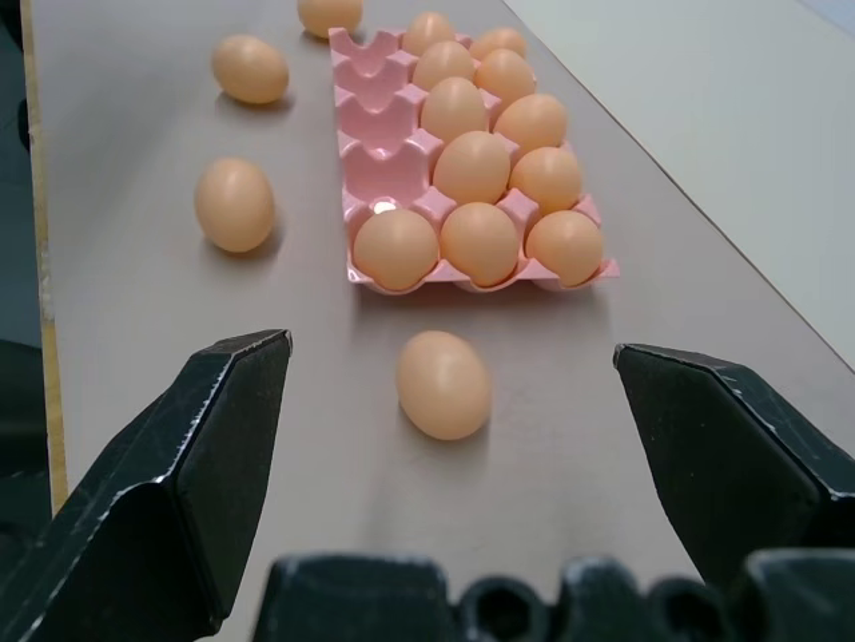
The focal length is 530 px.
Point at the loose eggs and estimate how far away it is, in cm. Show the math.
Pixel: (444, 385)
Endpoints: (443, 332), (443, 440)
Apparent size = 440 - 332 = 108 px
Real size ≈ 4.6 cm
Distance from the camera = focal length × real size / apparent size = 530 × 4.6 / 108 = 22.6 cm
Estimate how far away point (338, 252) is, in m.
0.284
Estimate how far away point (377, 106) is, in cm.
34.8
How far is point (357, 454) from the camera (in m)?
0.218
